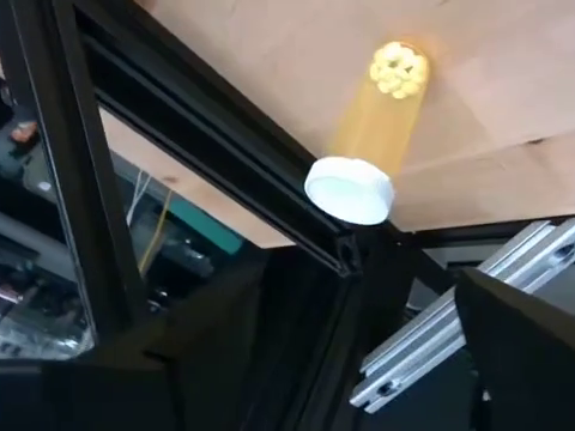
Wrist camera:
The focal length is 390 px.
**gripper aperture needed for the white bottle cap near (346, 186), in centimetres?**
Somewhere near 2.7 cm.

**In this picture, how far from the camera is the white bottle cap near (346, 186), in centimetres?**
Looks like 11.8 cm.

